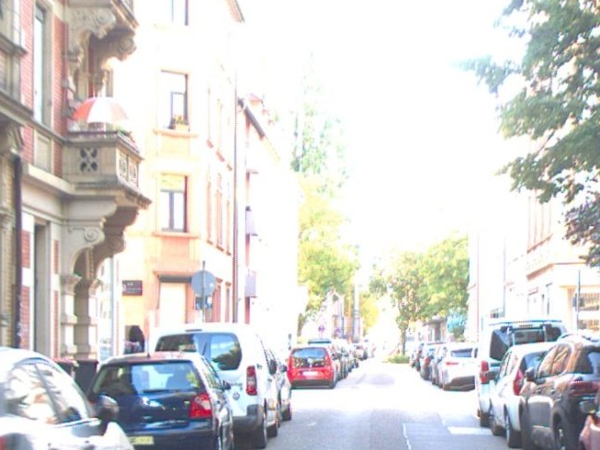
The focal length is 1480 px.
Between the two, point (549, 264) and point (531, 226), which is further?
point (531, 226)

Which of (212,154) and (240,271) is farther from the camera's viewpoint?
(240,271)

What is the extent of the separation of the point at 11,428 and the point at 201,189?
143ft

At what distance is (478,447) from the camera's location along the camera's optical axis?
2181cm

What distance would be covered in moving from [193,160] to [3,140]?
29.3 meters

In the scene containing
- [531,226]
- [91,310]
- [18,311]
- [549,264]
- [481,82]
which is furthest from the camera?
[531,226]

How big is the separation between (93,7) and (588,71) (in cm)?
961

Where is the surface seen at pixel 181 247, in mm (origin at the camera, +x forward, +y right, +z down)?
(50070, -3943, 748)

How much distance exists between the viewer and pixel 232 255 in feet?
199

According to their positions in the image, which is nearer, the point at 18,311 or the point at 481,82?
the point at 481,82

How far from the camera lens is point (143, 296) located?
49.3 meters

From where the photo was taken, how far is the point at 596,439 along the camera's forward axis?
558 inches

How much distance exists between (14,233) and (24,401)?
1824 cm

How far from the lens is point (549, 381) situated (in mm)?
18387

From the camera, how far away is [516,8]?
81.5ft

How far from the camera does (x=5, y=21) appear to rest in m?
21.2

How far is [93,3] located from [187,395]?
14.0 metres

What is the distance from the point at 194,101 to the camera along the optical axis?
166ft

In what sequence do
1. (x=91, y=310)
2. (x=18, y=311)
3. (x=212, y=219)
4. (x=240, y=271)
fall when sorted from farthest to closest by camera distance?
1. (x=240, y=271)
2. (x=212, y=219)
3. (x=91, y=310)
4. (x=18, y=311)

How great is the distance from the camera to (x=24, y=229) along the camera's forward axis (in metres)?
25.5

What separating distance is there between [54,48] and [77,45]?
1.07 meters

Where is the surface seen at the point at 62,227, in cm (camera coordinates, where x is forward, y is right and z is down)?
(2880, -450, 6)

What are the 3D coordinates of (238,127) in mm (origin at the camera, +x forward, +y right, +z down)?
(62826, -2525, -3858)
